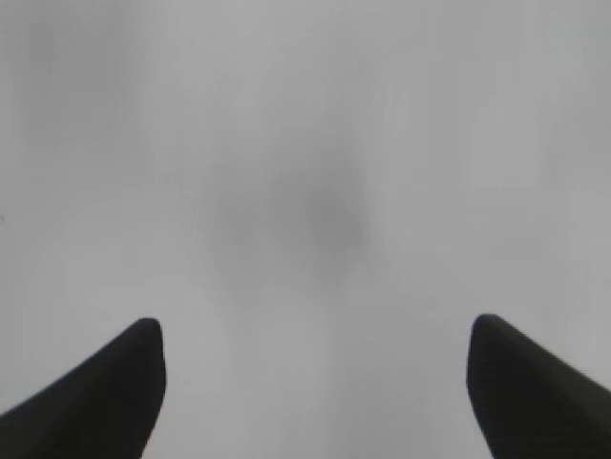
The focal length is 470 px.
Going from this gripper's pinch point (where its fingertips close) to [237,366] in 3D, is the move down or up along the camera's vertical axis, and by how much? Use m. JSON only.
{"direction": "down", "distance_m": 0.034}

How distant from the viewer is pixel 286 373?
0.207 metres

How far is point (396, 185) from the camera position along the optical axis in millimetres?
187

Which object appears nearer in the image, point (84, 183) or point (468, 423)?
point (468, 423)

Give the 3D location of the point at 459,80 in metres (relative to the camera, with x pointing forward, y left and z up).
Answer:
(0.178, -0.058, 0.050)

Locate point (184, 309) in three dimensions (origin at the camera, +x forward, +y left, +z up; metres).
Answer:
(0.221, 0.057, -0.045)

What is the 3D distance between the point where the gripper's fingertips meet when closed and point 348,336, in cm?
8.0

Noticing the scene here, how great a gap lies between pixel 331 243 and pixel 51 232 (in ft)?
0.488

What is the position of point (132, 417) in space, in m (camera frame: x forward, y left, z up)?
(0.101, 0.037, -0.043)

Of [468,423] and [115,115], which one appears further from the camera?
[115,115]

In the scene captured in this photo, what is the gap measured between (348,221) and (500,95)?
0.074 metres

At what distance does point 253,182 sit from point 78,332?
0.123 metres

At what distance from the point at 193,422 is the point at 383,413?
0.091 meters

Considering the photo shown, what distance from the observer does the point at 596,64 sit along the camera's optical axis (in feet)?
0.536

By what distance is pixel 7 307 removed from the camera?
0.254 m

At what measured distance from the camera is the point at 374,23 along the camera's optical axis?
18.7cm

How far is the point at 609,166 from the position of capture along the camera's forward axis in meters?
0.164

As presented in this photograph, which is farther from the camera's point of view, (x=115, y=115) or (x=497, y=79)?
(x=115, y=115)

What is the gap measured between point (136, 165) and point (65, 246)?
0.059 metres

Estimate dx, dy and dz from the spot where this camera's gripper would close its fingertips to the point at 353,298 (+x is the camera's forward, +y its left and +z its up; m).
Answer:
(0.075, -0.017, 0.000)

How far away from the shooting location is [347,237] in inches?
7.66

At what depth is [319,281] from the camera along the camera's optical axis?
0.200 metres

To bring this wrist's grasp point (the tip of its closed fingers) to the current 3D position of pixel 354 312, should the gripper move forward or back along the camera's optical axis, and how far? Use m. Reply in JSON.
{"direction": "forward", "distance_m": 0.076}

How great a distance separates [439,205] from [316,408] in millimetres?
102

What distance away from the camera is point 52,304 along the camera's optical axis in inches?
9.64
